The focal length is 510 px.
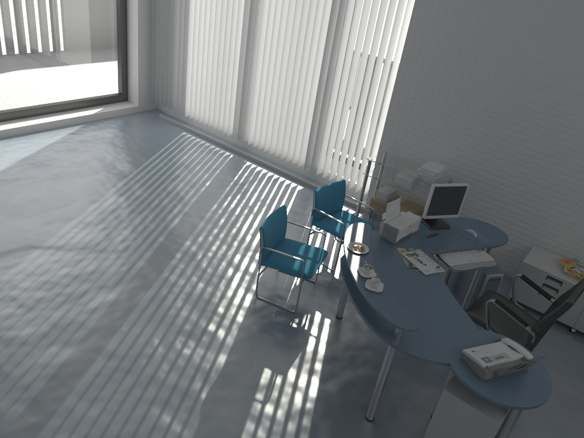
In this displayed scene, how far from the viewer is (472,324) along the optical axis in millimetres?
3348

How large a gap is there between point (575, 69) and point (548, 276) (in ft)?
6.10

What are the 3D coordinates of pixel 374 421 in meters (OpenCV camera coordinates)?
(0.57, 1.40, 3.49)

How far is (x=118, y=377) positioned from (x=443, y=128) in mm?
3908

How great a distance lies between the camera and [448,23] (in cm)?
495

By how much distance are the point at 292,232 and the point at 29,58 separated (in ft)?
14.3

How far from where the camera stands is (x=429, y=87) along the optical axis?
5.26 metres

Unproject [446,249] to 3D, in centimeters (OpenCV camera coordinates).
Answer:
(128, 25, 417)

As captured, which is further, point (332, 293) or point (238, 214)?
point (238, 214)

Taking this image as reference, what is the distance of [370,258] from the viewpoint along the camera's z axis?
11.8 feet

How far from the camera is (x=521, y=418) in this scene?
371cm

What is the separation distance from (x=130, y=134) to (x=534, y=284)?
18.4 ft

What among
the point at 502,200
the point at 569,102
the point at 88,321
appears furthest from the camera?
the point at 502,200

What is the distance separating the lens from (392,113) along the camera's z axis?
5608 millimetres

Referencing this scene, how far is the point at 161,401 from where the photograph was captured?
3379mm

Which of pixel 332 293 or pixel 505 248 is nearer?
pixel 332 293

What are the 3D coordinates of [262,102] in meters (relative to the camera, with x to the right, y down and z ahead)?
(-0.40, -1.57, 6.86)

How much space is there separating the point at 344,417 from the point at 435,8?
153 inches

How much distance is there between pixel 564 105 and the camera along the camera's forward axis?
4.55 m

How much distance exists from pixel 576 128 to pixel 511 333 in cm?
202

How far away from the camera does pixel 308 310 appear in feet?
14.5

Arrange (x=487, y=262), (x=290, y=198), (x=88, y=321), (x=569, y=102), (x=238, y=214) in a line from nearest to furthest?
(x=88, y=321) → (x=487, y=262) → (x=569, y=102) → (x=238, y=214) → (x=290, y=198)

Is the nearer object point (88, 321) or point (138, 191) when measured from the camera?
point (88, 321)
